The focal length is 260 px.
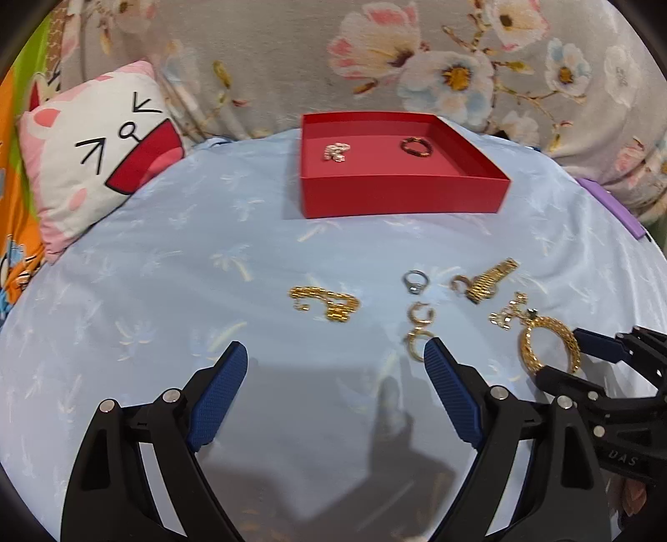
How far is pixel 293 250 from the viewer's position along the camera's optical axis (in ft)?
0.73

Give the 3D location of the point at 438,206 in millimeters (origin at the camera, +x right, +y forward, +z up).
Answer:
(114, 257, 70)

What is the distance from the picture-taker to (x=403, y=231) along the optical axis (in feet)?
0.79

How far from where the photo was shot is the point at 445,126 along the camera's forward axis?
356 millimetres

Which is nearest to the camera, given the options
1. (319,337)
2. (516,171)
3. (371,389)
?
(371,389)

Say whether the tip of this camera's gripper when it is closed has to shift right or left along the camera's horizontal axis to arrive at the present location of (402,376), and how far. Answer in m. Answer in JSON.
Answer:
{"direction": "right", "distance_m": 0.040}

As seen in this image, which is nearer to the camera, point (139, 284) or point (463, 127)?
point (139, 284)

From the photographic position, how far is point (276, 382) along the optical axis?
0.447ft

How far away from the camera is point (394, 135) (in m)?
0.42

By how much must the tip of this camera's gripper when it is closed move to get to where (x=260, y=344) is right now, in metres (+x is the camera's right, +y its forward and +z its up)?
(-0.047, 0.025, -0.012)

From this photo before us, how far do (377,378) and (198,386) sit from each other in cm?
9.9

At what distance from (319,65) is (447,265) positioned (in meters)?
0.45

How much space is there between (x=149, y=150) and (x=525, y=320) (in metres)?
0.58

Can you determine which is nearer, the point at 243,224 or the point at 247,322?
the point at 247,322

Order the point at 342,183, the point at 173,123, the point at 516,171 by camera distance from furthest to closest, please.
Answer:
the point at 173,123
the point at 516,171
the point at 342,183

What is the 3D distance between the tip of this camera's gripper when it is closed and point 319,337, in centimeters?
3.1

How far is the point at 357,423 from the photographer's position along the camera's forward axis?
0.12 metres

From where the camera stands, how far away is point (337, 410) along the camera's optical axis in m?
0.12

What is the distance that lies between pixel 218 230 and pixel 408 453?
0.843 ft

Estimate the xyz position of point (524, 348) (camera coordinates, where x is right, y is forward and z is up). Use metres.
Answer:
(0.137, 0.140, -0.056)

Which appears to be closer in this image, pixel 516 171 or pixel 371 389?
pixel 371 389

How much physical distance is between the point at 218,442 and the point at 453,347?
154 mm

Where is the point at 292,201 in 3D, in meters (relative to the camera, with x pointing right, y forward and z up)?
(-0.047, 0.287, 0.080)

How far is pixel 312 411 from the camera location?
12.4cm

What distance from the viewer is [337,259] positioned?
21.3 cm

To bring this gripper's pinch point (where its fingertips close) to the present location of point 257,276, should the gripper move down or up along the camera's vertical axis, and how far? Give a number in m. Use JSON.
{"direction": "up", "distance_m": 0.030}

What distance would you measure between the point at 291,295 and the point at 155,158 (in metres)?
0.41
